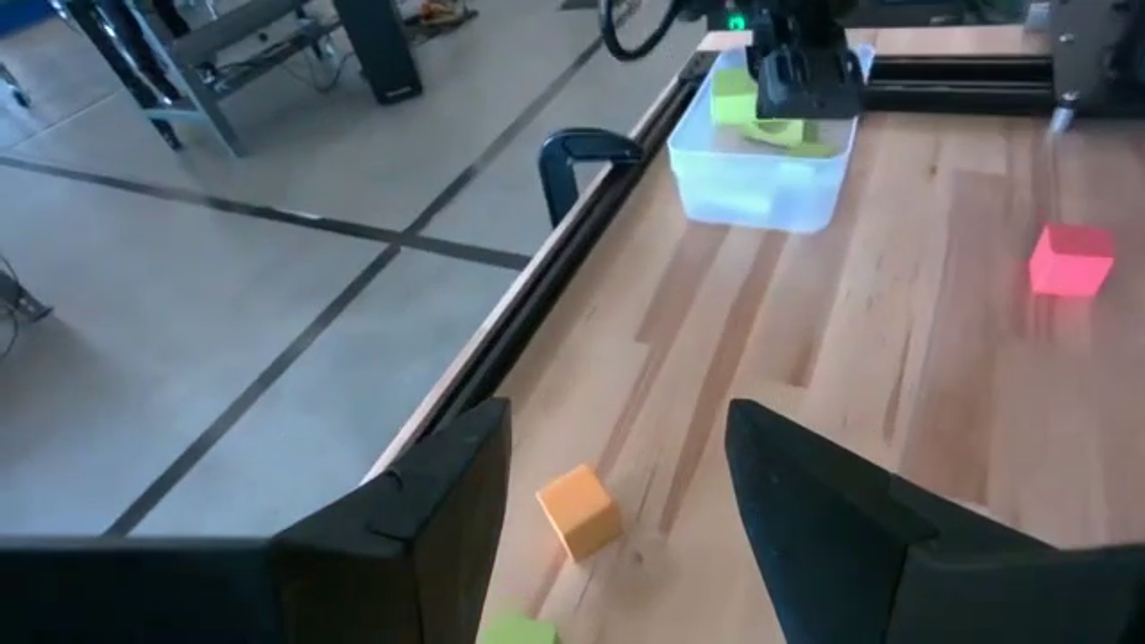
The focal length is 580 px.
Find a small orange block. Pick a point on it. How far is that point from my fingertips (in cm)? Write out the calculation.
Where the fingertips would meet: at (630, 429), depth ≈ 11.0 cm
Small orange block: at (580, 507), depth ≈ 28.1 cm
Ahead = object depth - fingertip depth = 28.1 - 11.0 = 17.1 cm
Right of the fingertips ≈ -0.8 cm
Down from the fingertips ≈ 6.8 cm
Total distance = sqrt(ahead^2 + right^2 + down^2) = sqrt(17.1^2 + (-0.8)^2 + 6.8^2) = 18.4 cm
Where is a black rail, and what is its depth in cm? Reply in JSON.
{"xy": [535, 285], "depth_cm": 43.5}
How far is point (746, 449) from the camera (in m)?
0.096
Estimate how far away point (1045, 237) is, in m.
0.346
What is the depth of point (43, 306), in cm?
230.8
